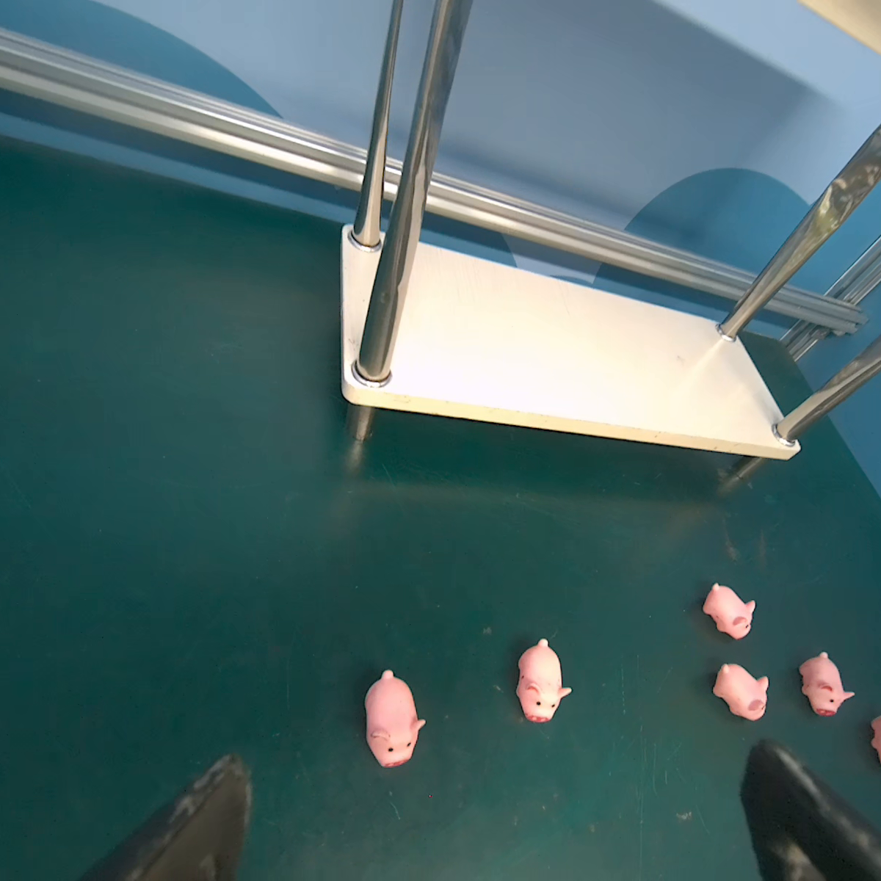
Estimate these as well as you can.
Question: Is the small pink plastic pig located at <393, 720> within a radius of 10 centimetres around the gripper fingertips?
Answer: no

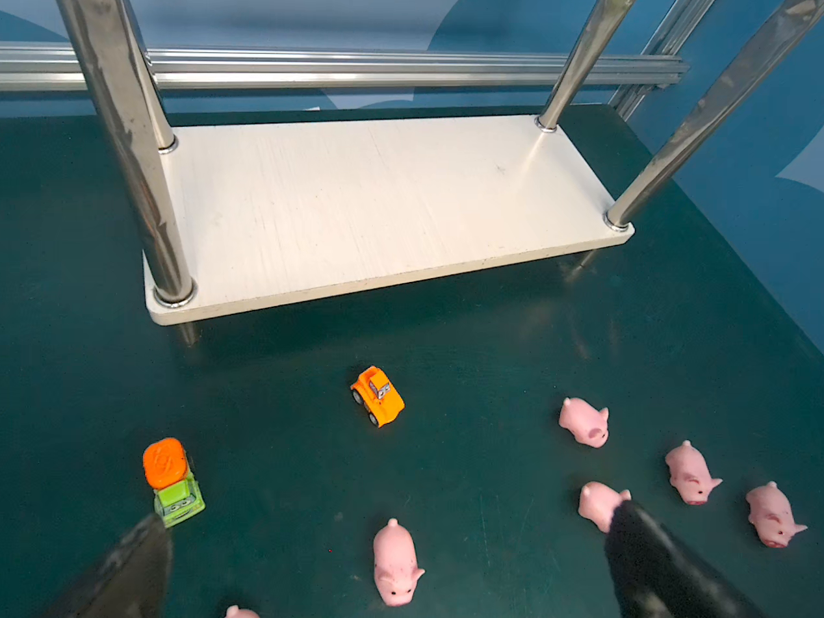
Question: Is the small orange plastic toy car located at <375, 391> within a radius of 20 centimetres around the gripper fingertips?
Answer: no

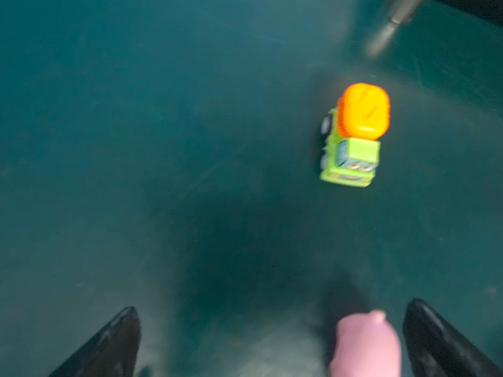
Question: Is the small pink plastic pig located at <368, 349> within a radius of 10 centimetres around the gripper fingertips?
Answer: yes

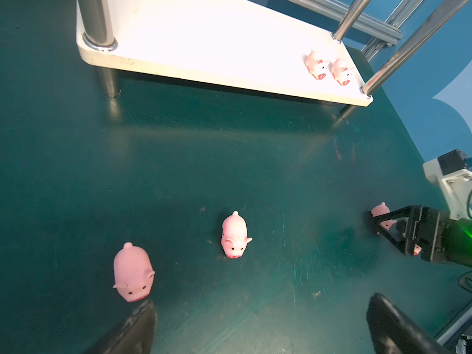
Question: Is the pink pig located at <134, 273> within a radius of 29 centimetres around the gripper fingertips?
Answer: yes

